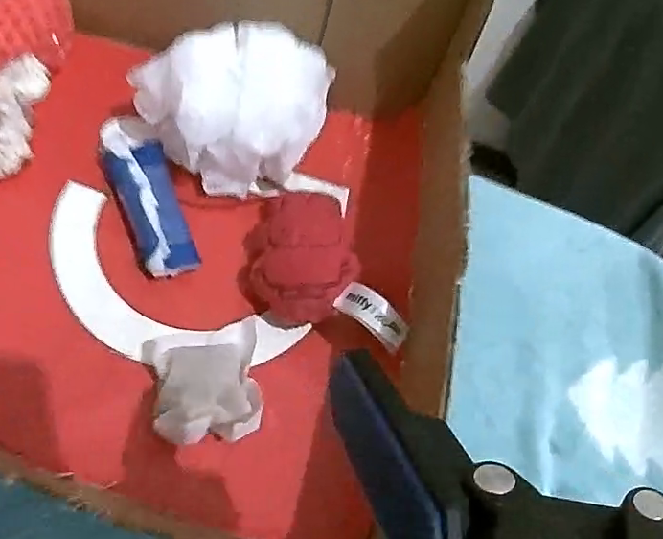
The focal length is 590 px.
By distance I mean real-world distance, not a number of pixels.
**Between the spot at x=117, y=143 and the spot at x=504, y=141, what's the distance?**
Between the spot at x=117, y=143 and the spot at x=504, y=141, the distance is 128.7 centimeters.

**Between the spot at x=517, y=464 and the spot at x=202, y=264, what's the distance?**
Between the spot at x=517, y=464 and the spot at x=202, y=264, the distance is 17.9 centimeters.

**Between the spot at x=427, y=93 and the spot at x=280, y=337, what's the distance?**
Between the spot at x=427, y=93 and the spot at x=280, y=337, the distance is 17.0 centimeters.

